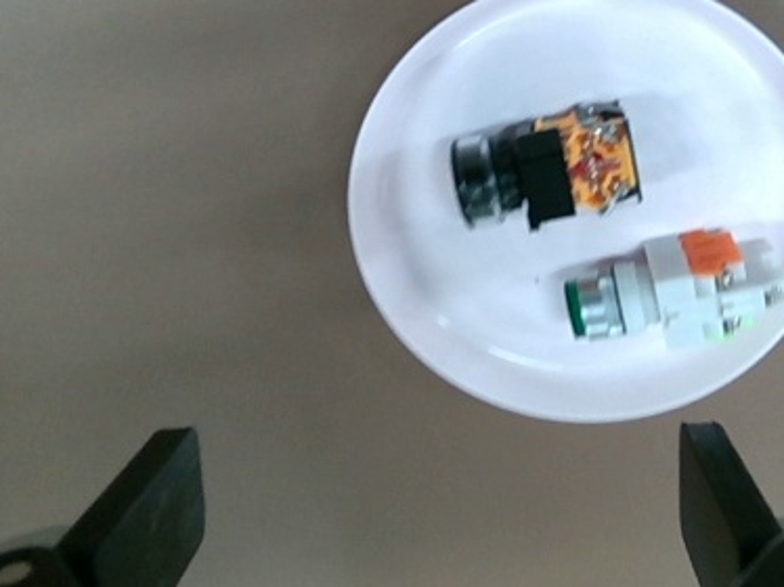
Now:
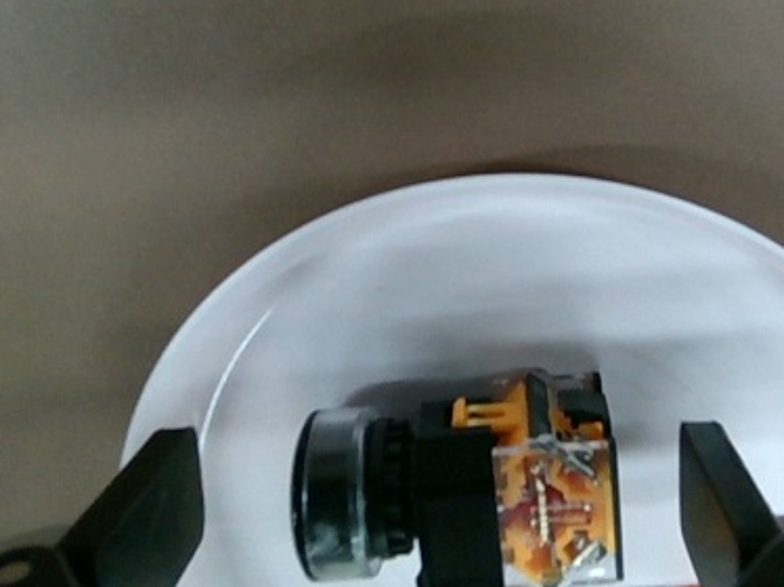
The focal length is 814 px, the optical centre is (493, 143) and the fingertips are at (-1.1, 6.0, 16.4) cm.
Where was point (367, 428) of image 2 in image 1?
[488, 142]
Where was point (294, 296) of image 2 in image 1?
[431, 82]
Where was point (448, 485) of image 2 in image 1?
[537, 156]
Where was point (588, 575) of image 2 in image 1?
[622, 201]
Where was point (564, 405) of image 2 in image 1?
[598, 110]
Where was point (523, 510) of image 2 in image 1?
[581, 167]
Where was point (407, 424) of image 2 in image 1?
[510, 135]
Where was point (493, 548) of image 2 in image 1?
[567, 191]
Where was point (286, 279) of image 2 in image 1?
[426, 68]
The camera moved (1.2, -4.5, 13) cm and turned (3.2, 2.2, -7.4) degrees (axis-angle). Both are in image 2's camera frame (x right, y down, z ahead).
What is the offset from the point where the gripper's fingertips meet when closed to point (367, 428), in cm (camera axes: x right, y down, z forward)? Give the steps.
Match in image 1: (488, 142)
Lens distortion: small
With the camera's turn undone = (488, 142) rotated by (-3.2, -2.2, 7.4) degrees = (454, 185)
Parallax in y = 185 − 428 = -243 px
Pixels from centre = 185 − 143 = 42 px
Depth = (focal length × move down − pixels from centre × move ahead) / parallax = (814 × (-4.5) − 42 × 13) / (-243) = (-3663 − 546) / (-243) = -4209 / (-243) = 17.3 cm
Right of the camera = (x − centre x) × depth / focal length = (367 − 493) × 17.3 / 814 = -2.7 cm
Down from the camera = (y − centre y) × depth / focal length = (428 − 143) × 17.3 / 814 = 6.1 cm
Offset = (right, down, depth) − fingertips = (-2.7, 6.1, 17.3) − (-1.1, 6.0, 16.4) = (-1.6, 0.1, 0.9) cm
Between the fingers? maybe
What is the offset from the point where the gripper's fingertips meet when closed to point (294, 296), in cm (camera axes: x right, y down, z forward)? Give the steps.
Match in image 1: (431, 82)
Lens distortion: small
With the camera's turn undone = (431, 82) rotated by (-3.2, -2.2, 7.4) degrees = (405, 118)
Parallax in y = 118 − 296 = -178 px
Pixels from centre = 118 − 143 = -25 px
Depth = (focal length × move down − pixels from centre × move ahead) / parallax = (814 × (-4.5) − (-25) × 13) / (-178) = (-3663 − (-325)) / (-178) = -3338 / (-178) = 18.8 cm
Right of the camera = (x − centre x) × depth / focal length = (294 − 493) × 18.8 / 814 = -4.6 cm
Down from the camera = (y − centre y) × depth / focal length = (296 − 143) × 18.8 / 814 = 3.5 cm
Offset = (right, down, depth) − fingertips = (-4.6, 3.5, 18.8) − (-1.1, 6.0, 16.4) = (-3.5, -2.5, 2.4) cm
Between the fingers? no
